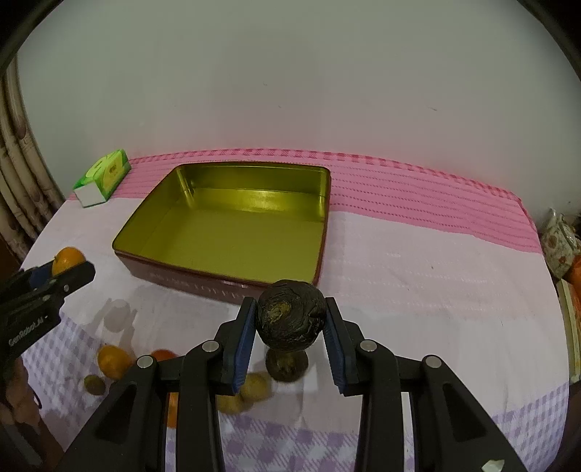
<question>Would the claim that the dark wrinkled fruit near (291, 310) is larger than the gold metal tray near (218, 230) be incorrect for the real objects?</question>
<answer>yes</answer>
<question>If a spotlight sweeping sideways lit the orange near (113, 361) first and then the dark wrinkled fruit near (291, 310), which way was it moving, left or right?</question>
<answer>right</answer>
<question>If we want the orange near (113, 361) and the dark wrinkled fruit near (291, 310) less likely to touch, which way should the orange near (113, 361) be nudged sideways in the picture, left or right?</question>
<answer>left</answer>
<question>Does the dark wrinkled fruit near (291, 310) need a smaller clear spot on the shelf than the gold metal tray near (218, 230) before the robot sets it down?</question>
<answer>yes</answer>
